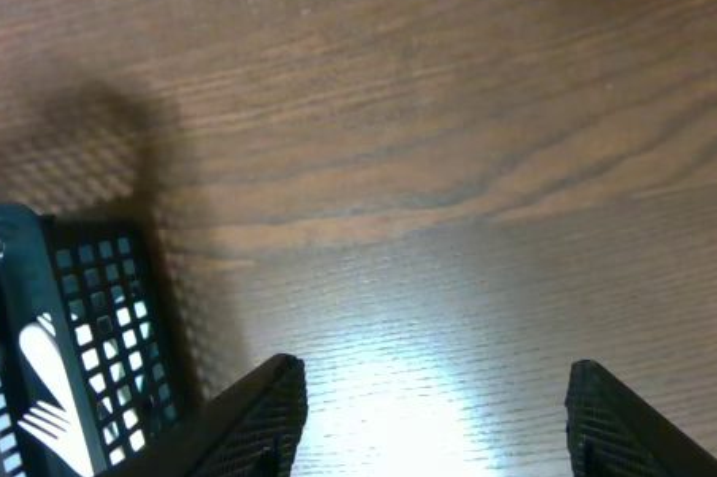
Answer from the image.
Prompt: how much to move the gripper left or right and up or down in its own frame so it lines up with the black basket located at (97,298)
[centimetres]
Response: 16.8 cm left, 7.6 cm down

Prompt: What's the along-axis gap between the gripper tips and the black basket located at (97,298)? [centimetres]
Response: about 14.0 cm

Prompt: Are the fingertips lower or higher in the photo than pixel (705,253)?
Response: lower

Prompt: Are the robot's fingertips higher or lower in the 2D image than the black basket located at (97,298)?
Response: lower

